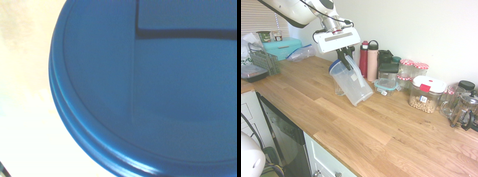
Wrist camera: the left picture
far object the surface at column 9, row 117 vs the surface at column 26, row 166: surface at column 26, row 166
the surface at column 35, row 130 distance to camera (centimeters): 39.2
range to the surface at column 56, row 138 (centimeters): 40.7
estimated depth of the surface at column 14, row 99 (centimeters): 35.2
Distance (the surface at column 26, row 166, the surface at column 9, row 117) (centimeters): 12.7
